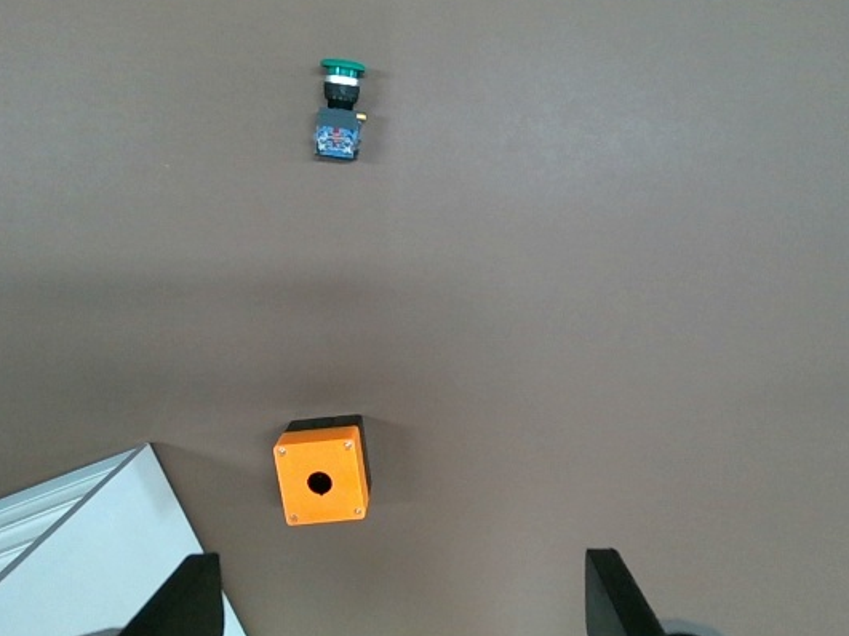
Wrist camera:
the orange box seen at (322, 475) lateral offset from jaws:
left 9.7 cm
the green-capped button seen at (341, 107) lateral offset from jaws:
left 7.3 cm
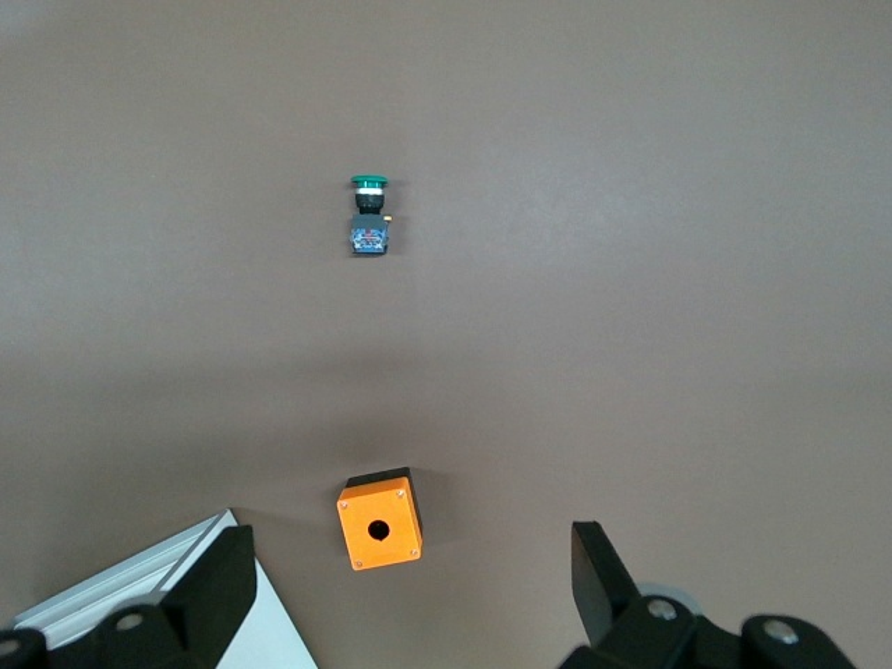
the orange box seen at (378, 521) lateral offset from jaws:
left 6.0 cm
the green-capped push-button seen at (368, 209) lateral offset from jaws:
left 6.8 cm
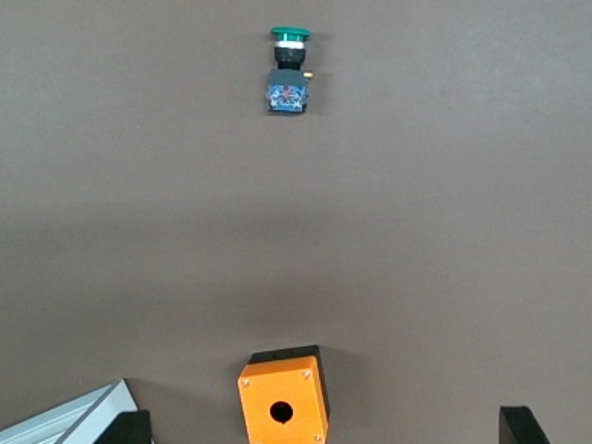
the green-capped button seen at (287, 74) lateral offset from jaws:
left 5.8 cm
the orange box seen at (283, 403) lateral offset from jaws:
left 6.5 cm
